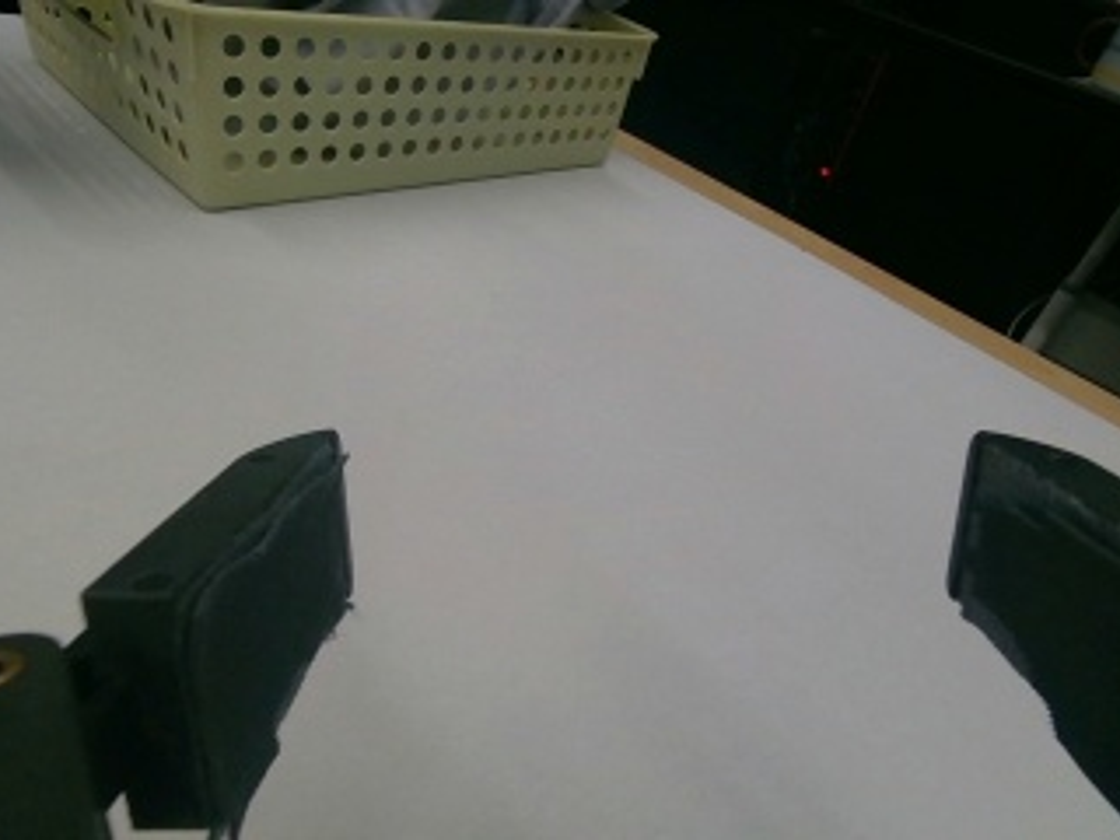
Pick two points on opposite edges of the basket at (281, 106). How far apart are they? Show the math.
True size: about 28.6 cm
Edge pixels: (82, 101), (617, 118)
Size in the image = sqrt((617 - 82)^2 + (118 - 101)^2) = 535 px
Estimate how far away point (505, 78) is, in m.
0.393
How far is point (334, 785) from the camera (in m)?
0.153
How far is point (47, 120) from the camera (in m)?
0.357
